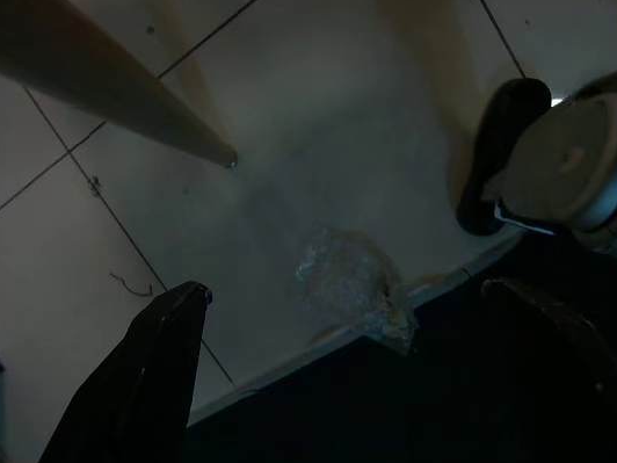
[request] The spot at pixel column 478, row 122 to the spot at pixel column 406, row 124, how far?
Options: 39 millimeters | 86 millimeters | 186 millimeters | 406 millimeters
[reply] 86 millimeters
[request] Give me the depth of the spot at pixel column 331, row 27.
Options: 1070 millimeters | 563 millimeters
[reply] 563 millimeters
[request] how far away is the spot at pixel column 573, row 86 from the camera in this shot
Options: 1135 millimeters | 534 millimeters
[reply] 534 millimeters
